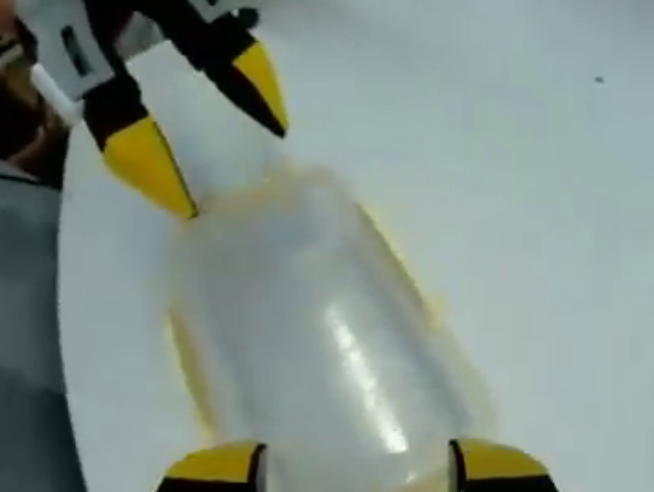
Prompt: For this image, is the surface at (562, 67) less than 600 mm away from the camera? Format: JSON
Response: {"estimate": true}

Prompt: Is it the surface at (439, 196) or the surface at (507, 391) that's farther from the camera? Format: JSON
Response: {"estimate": "surface at (439, 196)"}

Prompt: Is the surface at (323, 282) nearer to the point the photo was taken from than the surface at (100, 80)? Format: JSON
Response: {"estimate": false}

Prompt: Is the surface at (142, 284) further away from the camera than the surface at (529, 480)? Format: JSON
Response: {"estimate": true}

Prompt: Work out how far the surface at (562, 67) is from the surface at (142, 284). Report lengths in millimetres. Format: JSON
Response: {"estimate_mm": 476}

